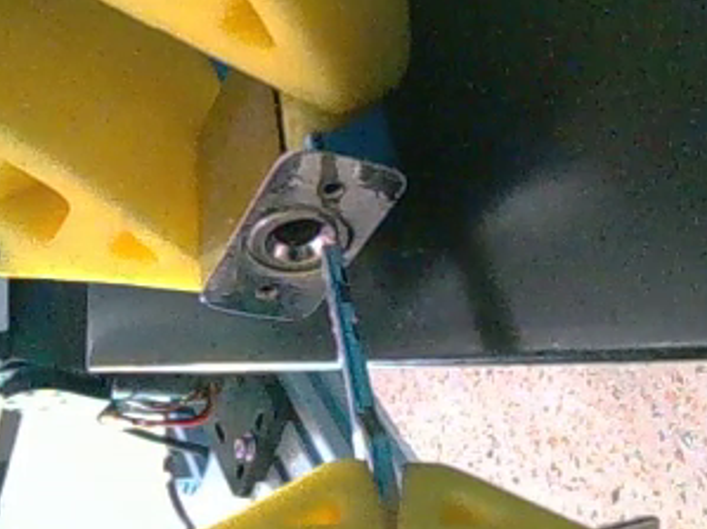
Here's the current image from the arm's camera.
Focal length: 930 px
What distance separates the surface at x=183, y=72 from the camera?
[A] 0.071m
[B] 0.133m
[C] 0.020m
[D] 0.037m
[B] 0.133m
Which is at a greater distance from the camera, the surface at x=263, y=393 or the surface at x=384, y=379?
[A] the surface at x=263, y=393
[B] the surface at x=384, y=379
[A] the surface at x=263, y=393
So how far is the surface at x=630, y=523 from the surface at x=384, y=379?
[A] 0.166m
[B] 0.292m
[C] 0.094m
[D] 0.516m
[A] 0.166m
